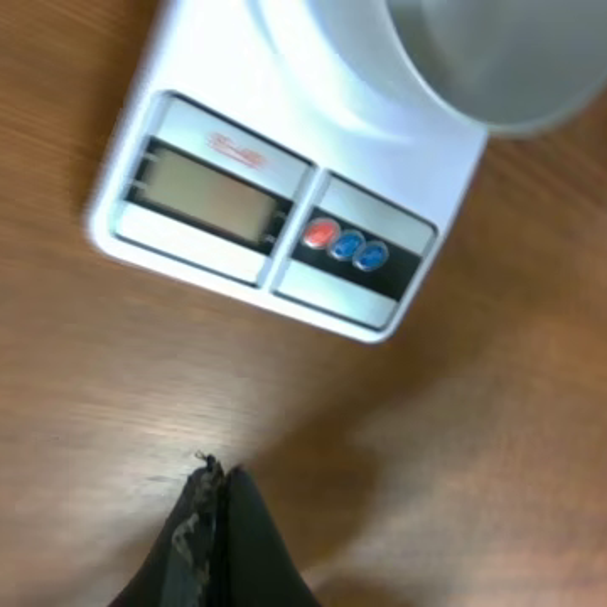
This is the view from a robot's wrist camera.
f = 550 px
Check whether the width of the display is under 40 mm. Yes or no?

yes

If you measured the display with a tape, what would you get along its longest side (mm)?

around 52 mm

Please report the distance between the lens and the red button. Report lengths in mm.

around 231 mm

